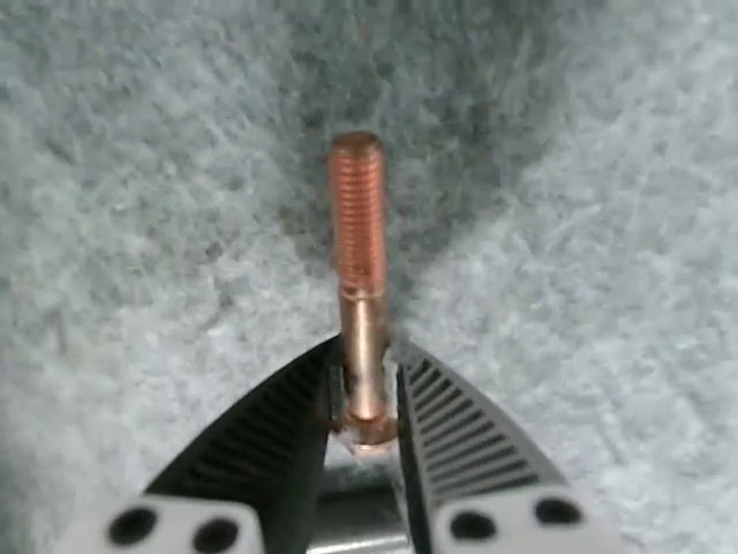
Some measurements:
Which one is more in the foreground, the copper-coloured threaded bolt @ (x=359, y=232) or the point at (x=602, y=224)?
That would be the copper-coloured threaded bolt @ (x=359, y=232).

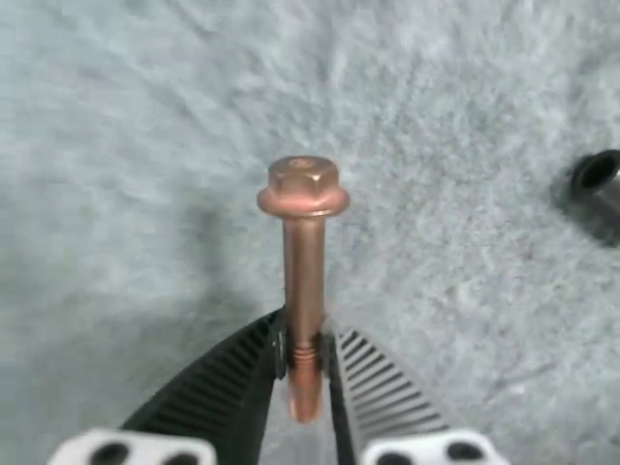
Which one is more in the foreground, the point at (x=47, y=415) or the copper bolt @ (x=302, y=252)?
That would be the copper bolt @ (x=302, y=252).

